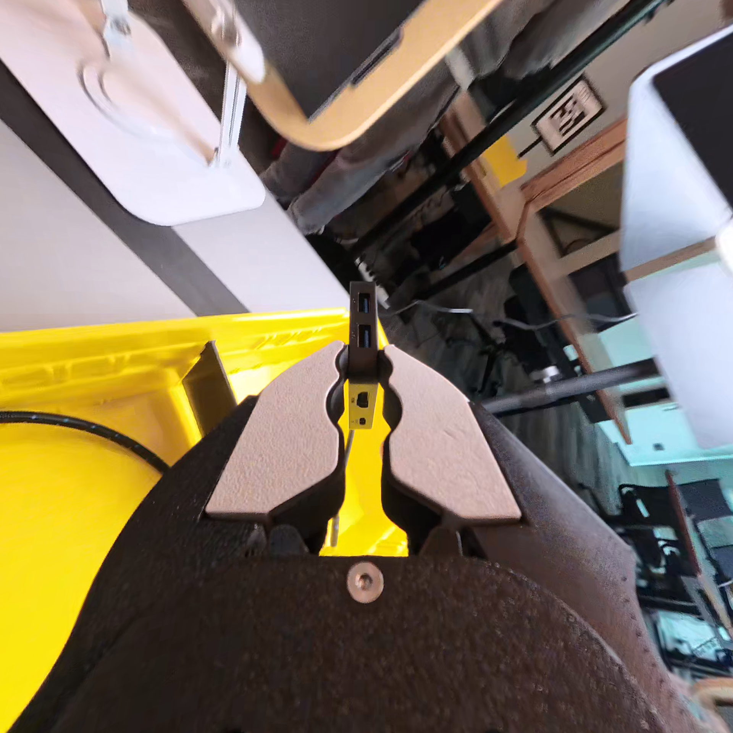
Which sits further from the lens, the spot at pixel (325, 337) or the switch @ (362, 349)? spot at pixel (325, 337)
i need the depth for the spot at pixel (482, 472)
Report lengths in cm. 7.3
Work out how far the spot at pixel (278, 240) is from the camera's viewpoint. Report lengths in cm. 37.5
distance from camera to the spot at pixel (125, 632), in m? 0.046
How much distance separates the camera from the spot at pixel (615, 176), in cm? 471.1
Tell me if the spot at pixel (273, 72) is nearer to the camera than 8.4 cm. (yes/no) no
